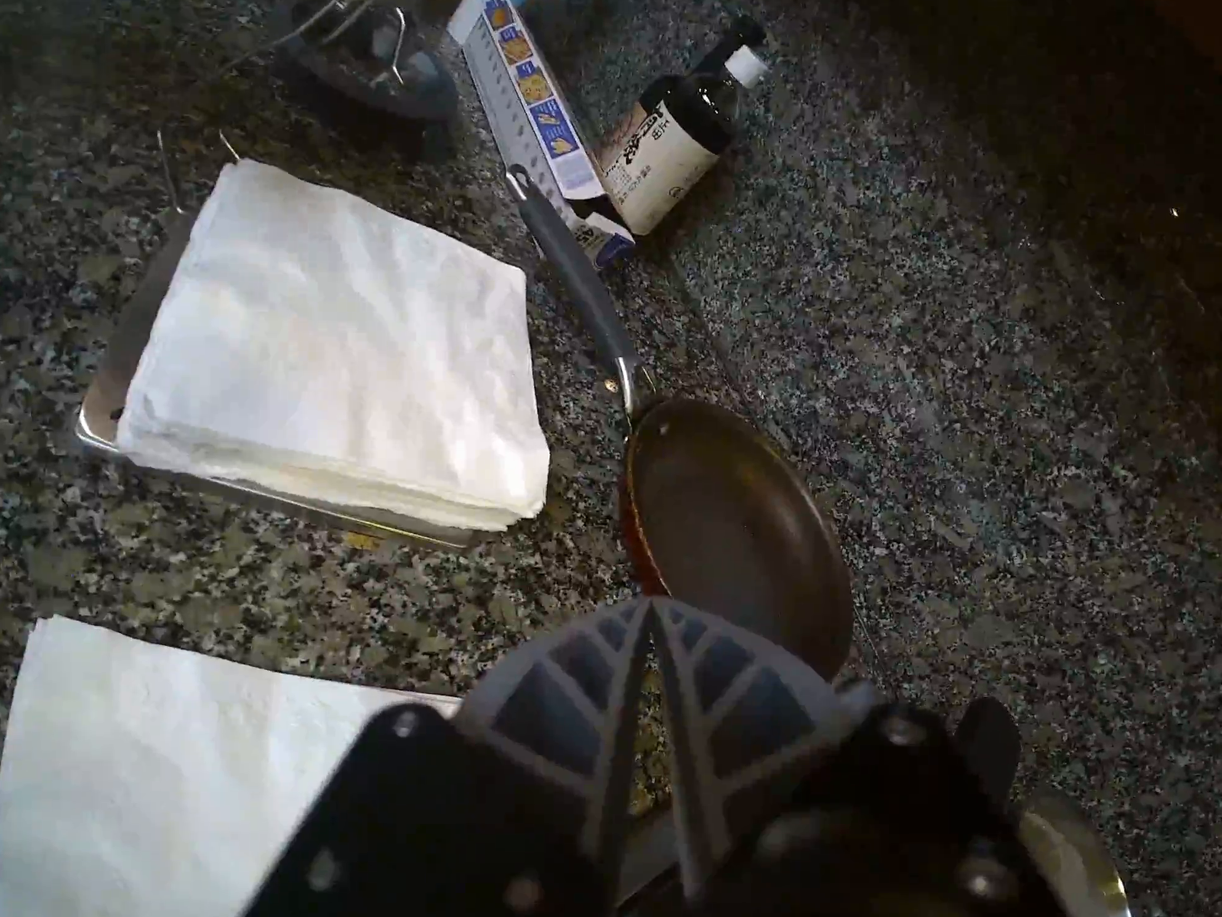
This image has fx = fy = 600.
If the robot picked up the white napkin at pixel (337,354), it would carry it to the long handle by moving it to the right in the frame.
Moving the frying pan at pixel (725,528) over to the white napkin at pixel (337,354) requires a horizontal shift in the frame to the left.
Pushing the white napkin at pixel (337,354) to the long handle moves it, in depth from the camera, farther
the white napkin at pixel (337,354) is the destination; in depth from the camera, the frying pan at pixel (725,528) goes closer
The vertical direction in the picture that takes the frying pan at pixel (725,528) to the long handle is up.
For the frying pan at pixel (725,528) versus the white napkin at pixel (337,354) in the camera frame, the vertical direction is down.
